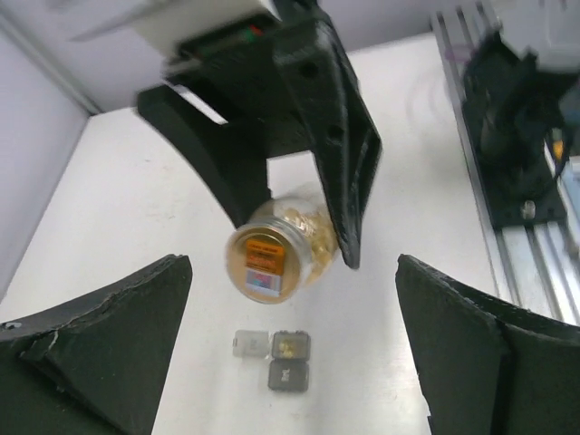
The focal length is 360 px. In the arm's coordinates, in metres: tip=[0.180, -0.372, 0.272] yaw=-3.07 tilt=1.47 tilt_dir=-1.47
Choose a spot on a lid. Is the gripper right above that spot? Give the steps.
Lid: at (268, 256)
Spot straight below the gripper: (297, 273)
Error right in the image ≈ -0.011 m
Error up in the image ≈ 0.008 m
Image right, in the arm's axes = (cos(yaw), sin(yaw)) = (cos(-3.07), sin(-3.07)) = (-0.997, -0.072)
Image up, in the arm's axes = (-sin(yaw), cos(yaw)) = (0.072, -0.997)
Move = error right × image right + error up × image up = -0.011 × (-0.997, -0.072) + 0.008 × (0.072, -0.997) = (0.012, -0.007) m
New position = tip + move = (0.180, -0.372) + (0.012, -0.007) = (0.192, -0.379) m
Distance to move = √(0.012² + (-0.007)²) = 0.014 m
Lined up (within 0.02 m)? 0.014 < 0.02, so yes
